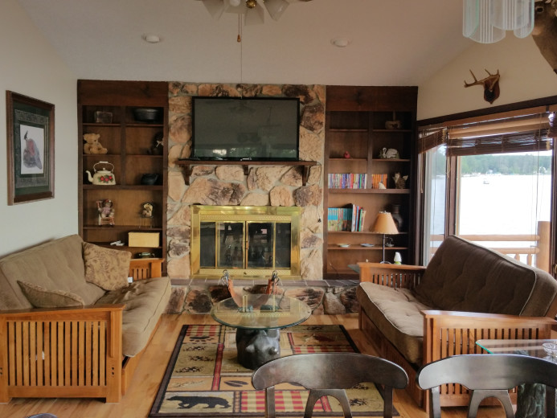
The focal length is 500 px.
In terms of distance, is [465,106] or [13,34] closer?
[13,34]

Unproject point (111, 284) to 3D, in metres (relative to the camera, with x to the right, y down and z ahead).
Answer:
(-1.46, 0.66, 4.36)

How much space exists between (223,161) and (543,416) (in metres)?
3.71

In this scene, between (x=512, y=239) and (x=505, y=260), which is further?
(x=512, y=239)

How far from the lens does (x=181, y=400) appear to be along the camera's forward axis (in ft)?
10.5

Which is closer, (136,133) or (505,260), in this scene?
(505,260)

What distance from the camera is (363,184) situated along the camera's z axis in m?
5.69

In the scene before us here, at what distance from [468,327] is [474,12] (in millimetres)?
2048

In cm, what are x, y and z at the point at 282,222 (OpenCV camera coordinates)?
(4, 15, 553)

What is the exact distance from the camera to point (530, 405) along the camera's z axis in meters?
2.55

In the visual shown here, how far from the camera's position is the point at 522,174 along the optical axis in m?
4.00

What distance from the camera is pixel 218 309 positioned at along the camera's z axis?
152 inches

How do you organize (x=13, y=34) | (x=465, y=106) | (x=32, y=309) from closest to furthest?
(x=32, y=309) < (x=13, y=34) < (x=465, y=106)

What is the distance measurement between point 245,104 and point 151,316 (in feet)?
8.66

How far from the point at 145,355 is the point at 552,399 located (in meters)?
3.07

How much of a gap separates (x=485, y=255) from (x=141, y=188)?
3.55 meters

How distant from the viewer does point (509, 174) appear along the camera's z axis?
4.15m

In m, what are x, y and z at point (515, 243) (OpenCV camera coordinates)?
(1.94, 0.28, 4.10)

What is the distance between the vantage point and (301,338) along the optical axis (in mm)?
4458

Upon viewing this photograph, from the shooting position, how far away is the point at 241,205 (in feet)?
18.0

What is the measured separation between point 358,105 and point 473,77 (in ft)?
4.35

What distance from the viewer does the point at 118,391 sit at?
3172 millimetres

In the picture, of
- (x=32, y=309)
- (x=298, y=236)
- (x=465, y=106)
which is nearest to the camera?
(x=32, y=309)
